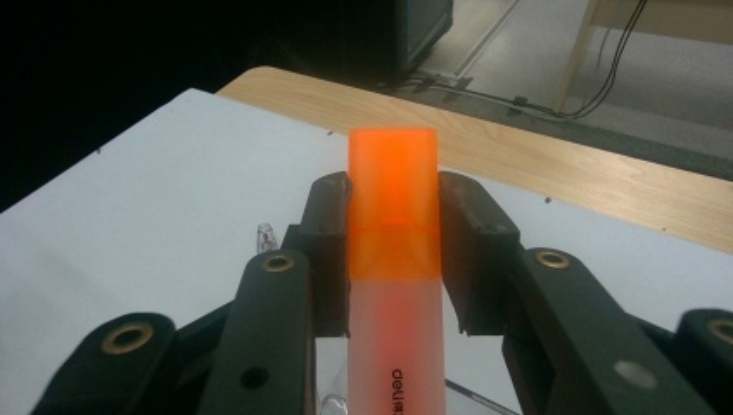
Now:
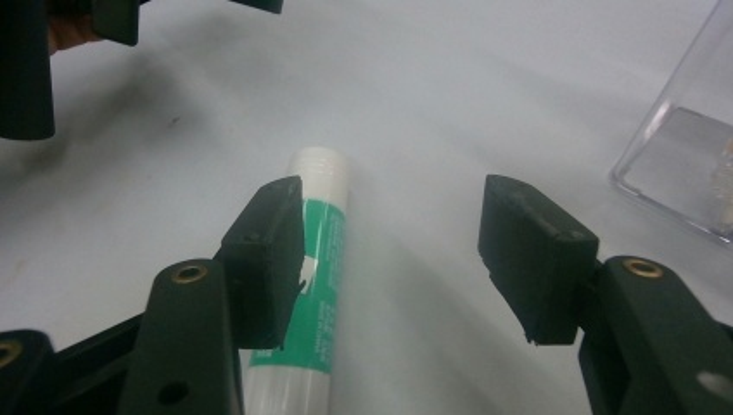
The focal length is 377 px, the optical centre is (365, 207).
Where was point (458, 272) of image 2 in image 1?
out of view
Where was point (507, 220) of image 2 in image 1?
on the gripper
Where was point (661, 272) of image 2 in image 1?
on the gripper
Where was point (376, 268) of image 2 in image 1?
out of view
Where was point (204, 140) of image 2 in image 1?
out of view
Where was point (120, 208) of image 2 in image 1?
out of view
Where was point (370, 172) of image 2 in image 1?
out of view
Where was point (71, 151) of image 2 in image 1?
out of view
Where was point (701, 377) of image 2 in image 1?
on the gripper
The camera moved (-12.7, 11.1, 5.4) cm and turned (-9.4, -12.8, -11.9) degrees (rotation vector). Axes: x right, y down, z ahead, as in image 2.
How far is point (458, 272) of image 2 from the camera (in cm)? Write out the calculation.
Match in image 1: out of view, so can't triangulate
Estimated depth ≈ 13.8 cm
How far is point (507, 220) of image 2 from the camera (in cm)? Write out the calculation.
Match in image 1: it moves with the camera, so can't triangulate
Estimated depth ≈ 8.9 cm
